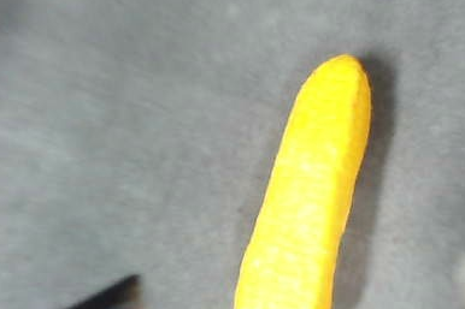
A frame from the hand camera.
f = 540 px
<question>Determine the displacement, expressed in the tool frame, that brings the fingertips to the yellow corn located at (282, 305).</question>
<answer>left: 10mm, down: 53mm and forward: 71mm</answer>
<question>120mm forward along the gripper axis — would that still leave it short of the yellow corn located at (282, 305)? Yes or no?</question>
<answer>no</answer>
